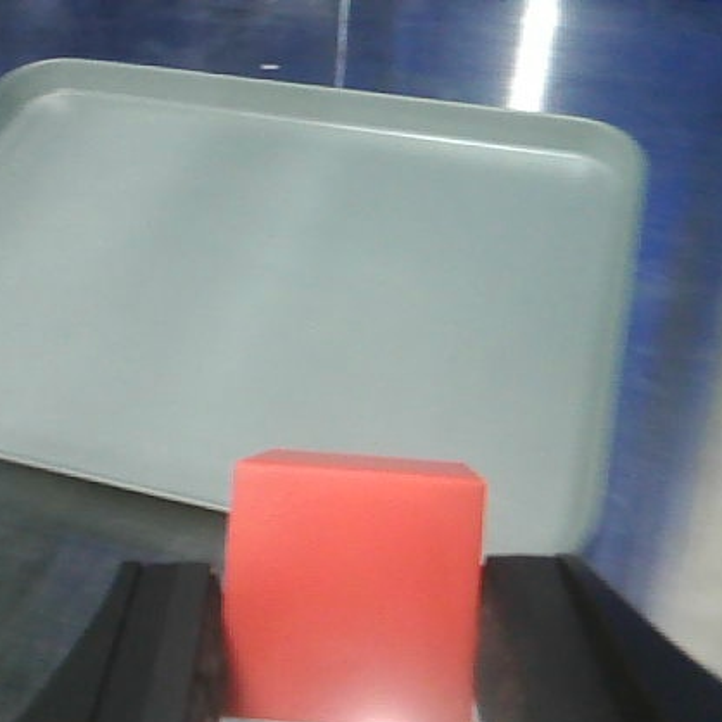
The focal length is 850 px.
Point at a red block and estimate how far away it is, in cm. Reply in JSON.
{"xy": [353, 570], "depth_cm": 10.8}
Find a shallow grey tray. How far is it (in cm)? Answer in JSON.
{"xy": [145, 277], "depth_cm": 38.0}
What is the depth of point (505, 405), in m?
0.327
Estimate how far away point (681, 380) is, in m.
0.332
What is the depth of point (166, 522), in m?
0.307
